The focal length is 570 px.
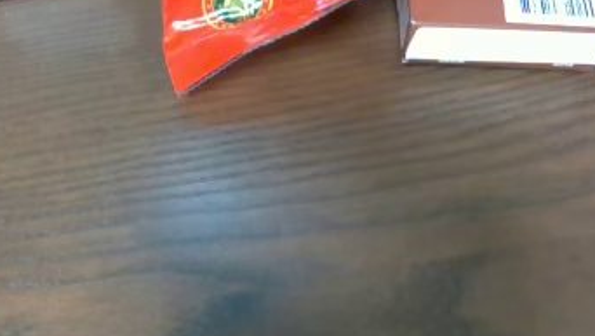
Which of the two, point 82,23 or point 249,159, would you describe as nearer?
point 249,159

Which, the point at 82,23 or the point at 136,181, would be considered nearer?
the point at 136,181

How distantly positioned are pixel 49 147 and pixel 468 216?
0.528 ft

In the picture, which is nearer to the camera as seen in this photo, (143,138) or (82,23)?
(143,138)

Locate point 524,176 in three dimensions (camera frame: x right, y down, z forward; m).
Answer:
(0.082, 0.004, 0.219)

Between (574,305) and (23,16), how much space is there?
0.828 feet

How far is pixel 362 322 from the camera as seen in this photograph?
0.19 m

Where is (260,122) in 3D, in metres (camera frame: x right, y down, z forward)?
(-0.016, -0.018, 0.226)

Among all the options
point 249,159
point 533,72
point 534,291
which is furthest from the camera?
point 533,72

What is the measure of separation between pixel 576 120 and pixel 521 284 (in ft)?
0.24

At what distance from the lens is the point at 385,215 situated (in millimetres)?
208

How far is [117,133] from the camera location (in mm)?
220

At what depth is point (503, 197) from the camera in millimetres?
214

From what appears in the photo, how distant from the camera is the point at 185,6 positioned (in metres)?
0.23

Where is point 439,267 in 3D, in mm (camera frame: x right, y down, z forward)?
(48, 34, 198)

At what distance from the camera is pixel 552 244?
0.20 meters

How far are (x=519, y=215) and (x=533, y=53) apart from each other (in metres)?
0.07

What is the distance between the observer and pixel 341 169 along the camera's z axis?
0.22 m

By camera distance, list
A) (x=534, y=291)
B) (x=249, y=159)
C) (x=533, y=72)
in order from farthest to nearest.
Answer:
(x=533, y=72) → (x=249, y=159) → (x=534, y=291)

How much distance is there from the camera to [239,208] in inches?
8.11

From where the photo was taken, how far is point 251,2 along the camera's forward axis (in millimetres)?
226

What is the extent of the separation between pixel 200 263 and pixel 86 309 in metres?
0.04

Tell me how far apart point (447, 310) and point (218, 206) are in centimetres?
8.6
